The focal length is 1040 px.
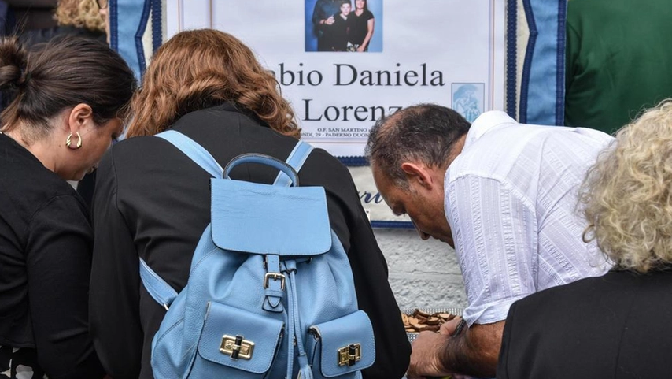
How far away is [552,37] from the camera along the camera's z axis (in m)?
2.92

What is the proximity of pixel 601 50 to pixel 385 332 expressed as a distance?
151 cm

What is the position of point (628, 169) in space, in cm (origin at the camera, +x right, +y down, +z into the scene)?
(46, -3, 163)

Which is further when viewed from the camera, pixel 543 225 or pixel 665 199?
pixel 543 225

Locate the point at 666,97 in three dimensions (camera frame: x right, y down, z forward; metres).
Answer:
(1.03, -0.29, 3.23)

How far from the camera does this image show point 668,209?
1.57m

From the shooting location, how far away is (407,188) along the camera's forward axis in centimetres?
249

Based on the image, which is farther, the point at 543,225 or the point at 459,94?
the point at 459,94

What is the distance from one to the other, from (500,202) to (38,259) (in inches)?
36.9

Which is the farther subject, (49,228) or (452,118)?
(452,118)

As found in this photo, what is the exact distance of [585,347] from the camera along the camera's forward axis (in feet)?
5.23

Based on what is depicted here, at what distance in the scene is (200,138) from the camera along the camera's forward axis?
1943 mm

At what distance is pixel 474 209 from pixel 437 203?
0.30m

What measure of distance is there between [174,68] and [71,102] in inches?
11.8

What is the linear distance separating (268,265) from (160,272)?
21 cm

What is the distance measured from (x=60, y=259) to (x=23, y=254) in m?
0.08

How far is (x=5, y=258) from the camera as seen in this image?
2.08 m

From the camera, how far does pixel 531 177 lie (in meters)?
2.17

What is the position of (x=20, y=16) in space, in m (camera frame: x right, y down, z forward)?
(-1.41, -0.77, 4.66)

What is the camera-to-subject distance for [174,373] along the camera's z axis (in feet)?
5.80

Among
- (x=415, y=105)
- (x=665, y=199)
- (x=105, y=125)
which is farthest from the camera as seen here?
(x=415, y=105)

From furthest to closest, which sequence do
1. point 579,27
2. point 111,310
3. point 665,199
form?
1. point 579,27
2. point 111,310
3. point 665,199

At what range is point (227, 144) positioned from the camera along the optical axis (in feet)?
6.34
